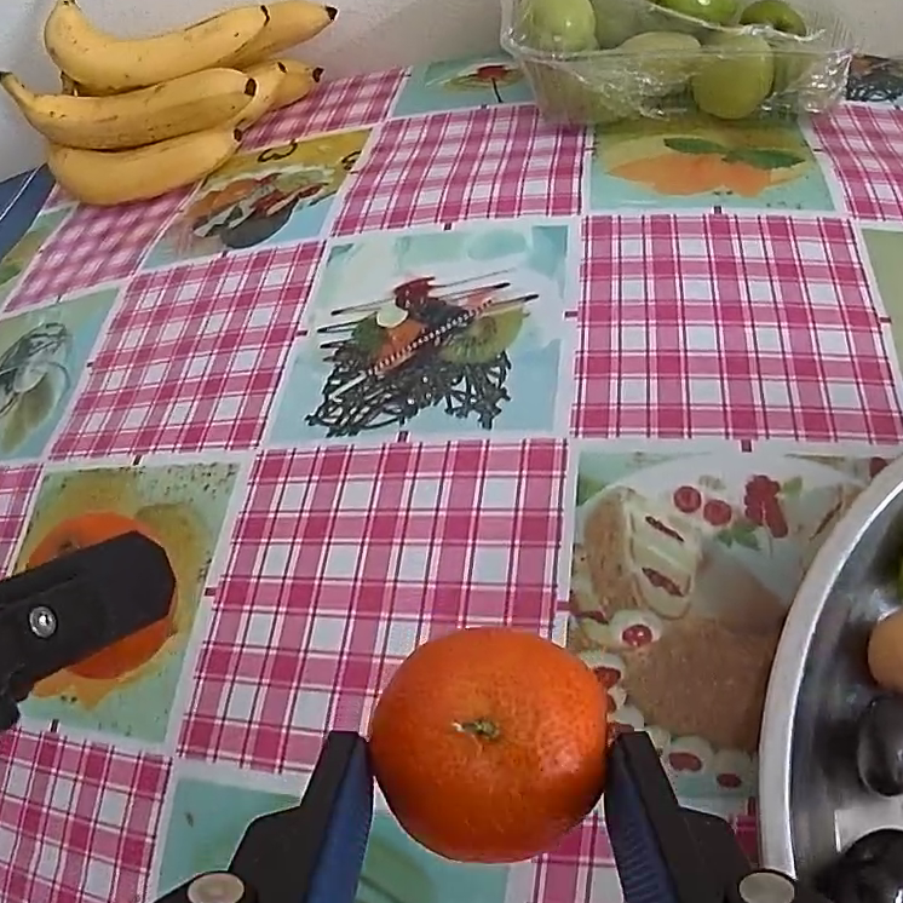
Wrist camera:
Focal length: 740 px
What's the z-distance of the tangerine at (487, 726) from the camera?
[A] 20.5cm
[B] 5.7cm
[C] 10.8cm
C
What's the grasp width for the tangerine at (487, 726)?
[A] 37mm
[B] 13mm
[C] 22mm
A
